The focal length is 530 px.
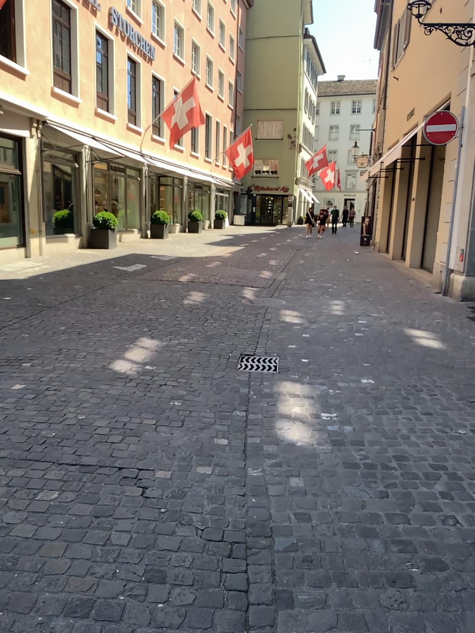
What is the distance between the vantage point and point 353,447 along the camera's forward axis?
10.4ft

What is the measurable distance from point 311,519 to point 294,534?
0.47 ft

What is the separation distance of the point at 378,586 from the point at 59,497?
1474 mm

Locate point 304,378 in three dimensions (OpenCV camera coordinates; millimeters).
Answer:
(565, 547, 4535)

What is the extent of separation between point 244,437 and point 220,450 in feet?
0.81

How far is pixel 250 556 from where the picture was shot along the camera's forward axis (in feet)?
7.02

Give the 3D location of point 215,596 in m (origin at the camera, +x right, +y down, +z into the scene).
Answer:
(-0.08, 1.01, 1.90)

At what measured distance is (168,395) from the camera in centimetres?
400

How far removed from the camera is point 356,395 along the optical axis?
4094 mm

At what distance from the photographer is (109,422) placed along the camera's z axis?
341 cm

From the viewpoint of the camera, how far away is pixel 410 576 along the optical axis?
79.9 inches

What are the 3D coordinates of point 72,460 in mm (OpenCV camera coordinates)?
(-906, 789, 2867)

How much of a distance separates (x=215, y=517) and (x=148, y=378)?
2.09 metres

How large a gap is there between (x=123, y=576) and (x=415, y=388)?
296 centimetres

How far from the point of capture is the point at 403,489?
2662 mm

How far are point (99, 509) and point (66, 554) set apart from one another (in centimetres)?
33

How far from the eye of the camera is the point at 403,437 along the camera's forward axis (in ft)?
10.8

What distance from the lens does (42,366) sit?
4.46m
